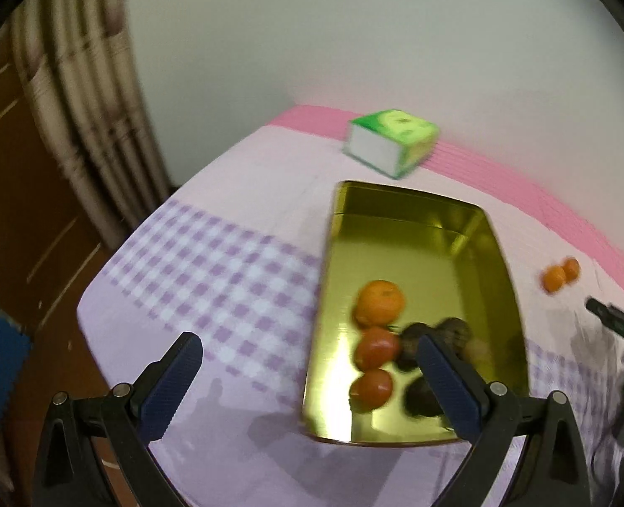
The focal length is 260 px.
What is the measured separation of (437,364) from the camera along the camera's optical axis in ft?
0.28

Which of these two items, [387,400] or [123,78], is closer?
[387,400]

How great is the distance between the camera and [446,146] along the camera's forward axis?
0.44 meters

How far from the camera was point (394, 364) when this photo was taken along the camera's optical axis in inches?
7.51

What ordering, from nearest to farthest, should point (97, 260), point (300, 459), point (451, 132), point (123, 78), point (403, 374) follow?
point (300, 459), point (403, 374), point (451, 132), point (123, 78), point (97, 260)

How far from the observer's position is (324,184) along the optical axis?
1.094ft

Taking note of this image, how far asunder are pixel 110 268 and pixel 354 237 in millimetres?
289

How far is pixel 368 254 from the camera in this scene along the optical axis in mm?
261

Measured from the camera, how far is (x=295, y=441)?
0.15m

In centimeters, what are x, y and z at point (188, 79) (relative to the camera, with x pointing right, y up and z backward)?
(-37.0, 52.8, -58.6)

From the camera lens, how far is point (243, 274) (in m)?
0.24

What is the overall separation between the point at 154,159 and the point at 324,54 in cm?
82.2

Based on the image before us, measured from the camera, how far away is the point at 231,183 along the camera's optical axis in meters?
0.33

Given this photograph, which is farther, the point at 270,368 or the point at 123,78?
the point at 123,78

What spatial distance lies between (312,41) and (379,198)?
0.42m

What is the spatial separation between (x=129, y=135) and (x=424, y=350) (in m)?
1.09

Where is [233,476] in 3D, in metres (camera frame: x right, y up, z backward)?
(-0.058, -0.164, -0.131)

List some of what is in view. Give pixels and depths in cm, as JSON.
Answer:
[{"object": "gold tin", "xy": [416, 243], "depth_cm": 27.3}]
